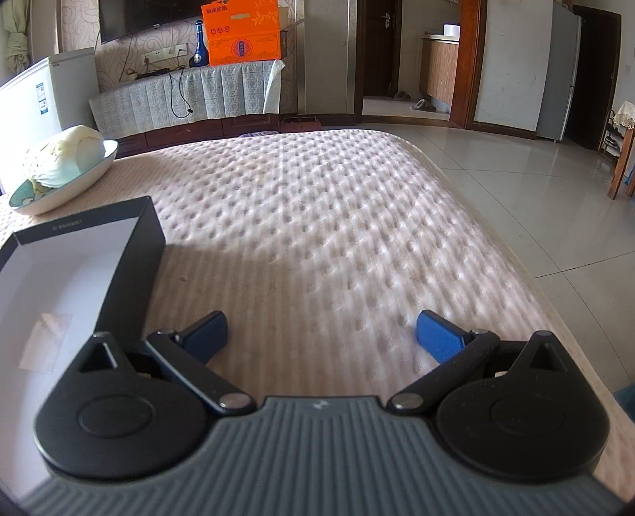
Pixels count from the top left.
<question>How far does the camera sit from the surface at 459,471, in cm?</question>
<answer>That's 3 cm.</answer>
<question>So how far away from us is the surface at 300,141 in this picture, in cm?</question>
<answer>38 cm.</answer>
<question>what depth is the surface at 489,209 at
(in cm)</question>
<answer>Somewhere near 124 cm.</answer>
